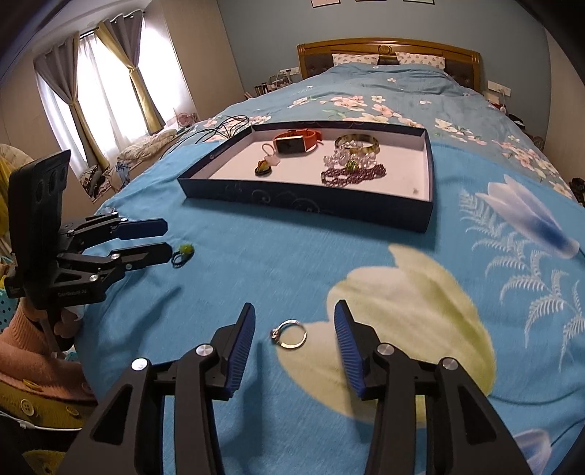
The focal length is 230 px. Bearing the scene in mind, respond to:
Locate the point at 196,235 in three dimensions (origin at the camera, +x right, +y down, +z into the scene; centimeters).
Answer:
(-10.1, -1.8, 21.7)

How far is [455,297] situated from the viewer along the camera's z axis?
0.385 ft

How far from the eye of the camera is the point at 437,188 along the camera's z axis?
0.19 metres

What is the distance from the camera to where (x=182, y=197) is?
11.21 inches

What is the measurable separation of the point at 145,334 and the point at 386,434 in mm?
182

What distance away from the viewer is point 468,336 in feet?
0.32

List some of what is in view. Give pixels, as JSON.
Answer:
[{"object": "silver ring", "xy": [290, 334]}]

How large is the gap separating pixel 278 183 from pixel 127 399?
186 mm

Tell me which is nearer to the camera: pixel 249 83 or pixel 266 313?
pixel 266 313

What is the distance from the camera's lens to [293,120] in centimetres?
55.0

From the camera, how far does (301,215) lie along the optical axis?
0.20 meters

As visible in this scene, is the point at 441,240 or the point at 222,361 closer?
the point at 222,361

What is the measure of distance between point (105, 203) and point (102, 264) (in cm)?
39.8

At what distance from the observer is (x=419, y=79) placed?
1044 mm

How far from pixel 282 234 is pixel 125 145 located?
2.60 meters

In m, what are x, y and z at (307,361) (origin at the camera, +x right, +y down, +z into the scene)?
(0.008, 0.062, 0.117)

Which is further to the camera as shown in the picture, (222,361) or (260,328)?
(260,328)

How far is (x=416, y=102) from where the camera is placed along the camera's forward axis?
2.359 ft
